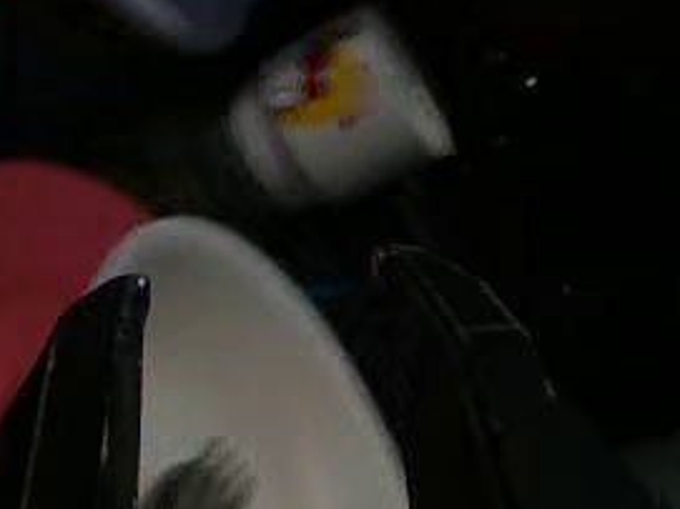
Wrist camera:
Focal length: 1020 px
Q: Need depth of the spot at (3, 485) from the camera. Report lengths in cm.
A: 7.7cm
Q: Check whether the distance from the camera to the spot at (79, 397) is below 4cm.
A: no
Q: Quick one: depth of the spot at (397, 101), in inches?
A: 18.1in
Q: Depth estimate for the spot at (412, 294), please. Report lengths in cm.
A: 9.9cm
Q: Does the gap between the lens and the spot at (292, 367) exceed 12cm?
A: yes
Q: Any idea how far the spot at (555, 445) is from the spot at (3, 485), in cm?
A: 4.3cm
